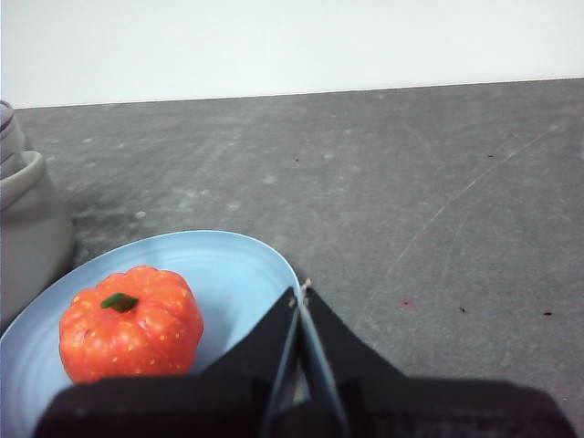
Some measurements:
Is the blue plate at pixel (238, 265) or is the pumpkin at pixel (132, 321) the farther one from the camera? the blue plate
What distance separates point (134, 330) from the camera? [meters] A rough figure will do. approximately 0.22 m
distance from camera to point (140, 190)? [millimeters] approximately 493 mm
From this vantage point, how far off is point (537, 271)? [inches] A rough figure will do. approximately 12 in
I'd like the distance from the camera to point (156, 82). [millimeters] approximately 812 mm
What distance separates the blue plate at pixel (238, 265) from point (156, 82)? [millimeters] approximately 609 mm
